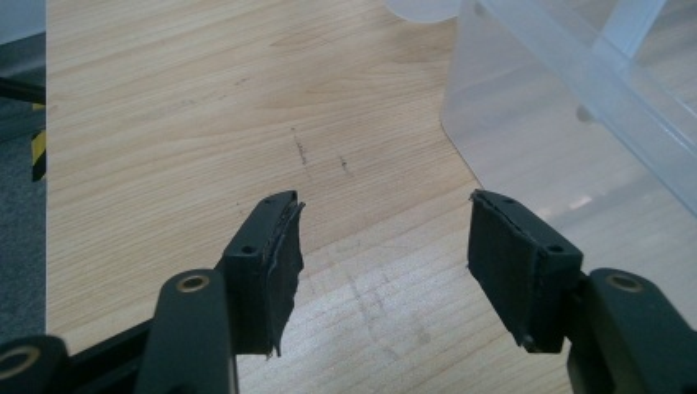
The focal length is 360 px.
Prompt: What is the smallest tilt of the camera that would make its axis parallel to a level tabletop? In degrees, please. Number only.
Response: 62

